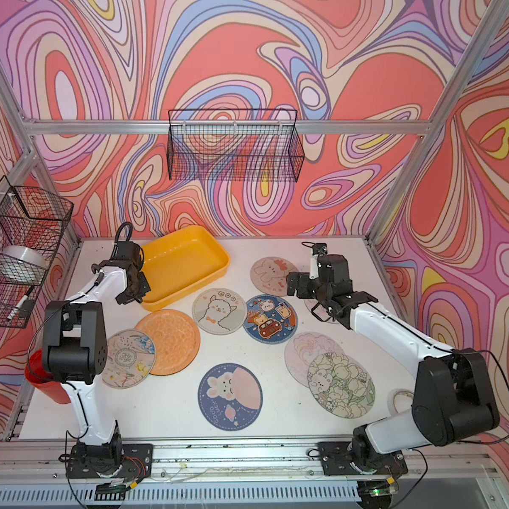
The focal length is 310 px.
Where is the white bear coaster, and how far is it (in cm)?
(216, 311), 101.9 cm
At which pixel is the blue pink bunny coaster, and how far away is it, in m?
(230, 395), 0.851 m
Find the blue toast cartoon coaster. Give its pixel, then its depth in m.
(269, 319), 1.002 m
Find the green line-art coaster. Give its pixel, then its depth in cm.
(332, 377), 87.9 cm
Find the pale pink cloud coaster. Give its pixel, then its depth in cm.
(301, 348), 93.8 cm
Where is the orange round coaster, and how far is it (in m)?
(176, 339), 0.950 m
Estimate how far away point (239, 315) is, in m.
1.006
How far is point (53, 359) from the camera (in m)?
0.518
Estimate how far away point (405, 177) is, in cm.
103.5
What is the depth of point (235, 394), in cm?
85.2
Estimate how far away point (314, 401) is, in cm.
84.1
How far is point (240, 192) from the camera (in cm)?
112.0
